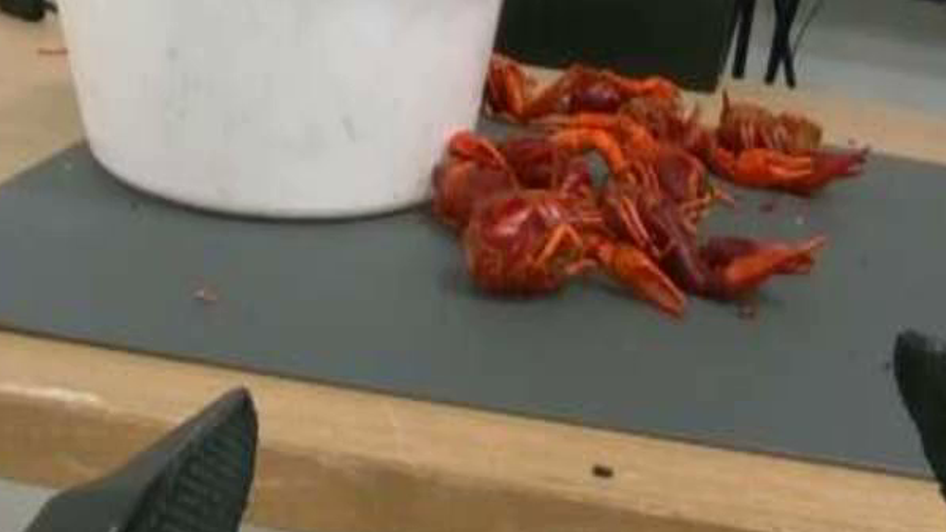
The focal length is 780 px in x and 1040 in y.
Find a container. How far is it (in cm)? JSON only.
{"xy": [278, 54], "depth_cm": 28.9}
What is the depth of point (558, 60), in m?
0.703
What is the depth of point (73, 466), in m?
0.210
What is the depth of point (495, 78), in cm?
51.0
